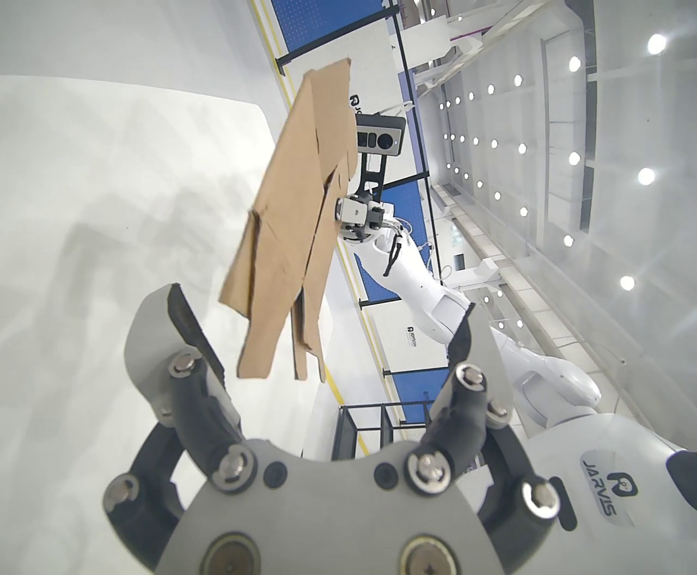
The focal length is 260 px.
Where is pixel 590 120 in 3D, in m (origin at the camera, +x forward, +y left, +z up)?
(3.052, -3.324, 2.221)

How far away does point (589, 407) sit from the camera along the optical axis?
0.45 metres

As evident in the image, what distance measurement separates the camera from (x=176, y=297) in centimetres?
9.4

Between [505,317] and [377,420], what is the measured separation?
3908 millimetres

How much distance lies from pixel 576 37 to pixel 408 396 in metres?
5.21

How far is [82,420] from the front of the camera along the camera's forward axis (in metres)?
0.18

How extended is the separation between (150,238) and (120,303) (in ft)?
0.24

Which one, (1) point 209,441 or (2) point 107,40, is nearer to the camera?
(1) point 209,441

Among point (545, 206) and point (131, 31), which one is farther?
point (545, 206)

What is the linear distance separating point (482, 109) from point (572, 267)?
3554mm

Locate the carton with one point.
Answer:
(289, 228)

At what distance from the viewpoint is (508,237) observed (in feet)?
17.34

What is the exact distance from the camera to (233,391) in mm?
341

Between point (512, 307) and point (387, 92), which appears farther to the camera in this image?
point (512, 307)

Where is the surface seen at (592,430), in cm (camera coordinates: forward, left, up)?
(36.6, -39.7, -21.2)

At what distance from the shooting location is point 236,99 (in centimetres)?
163.0

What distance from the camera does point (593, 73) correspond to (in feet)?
9.16

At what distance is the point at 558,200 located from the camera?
3.96m
